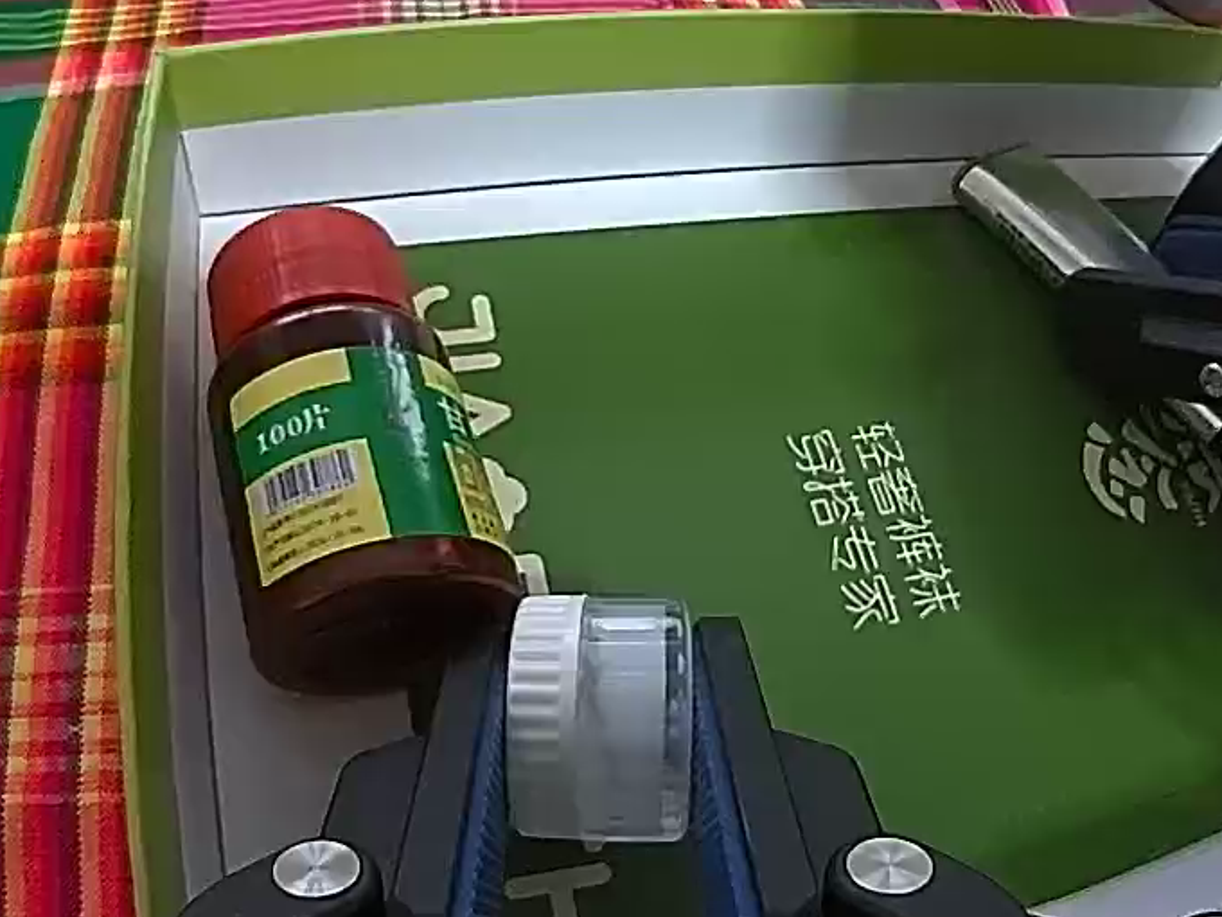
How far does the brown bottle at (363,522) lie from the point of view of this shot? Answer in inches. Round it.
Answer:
Depth: 4 in.
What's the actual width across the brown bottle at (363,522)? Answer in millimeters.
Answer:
Probably around 28 mm.
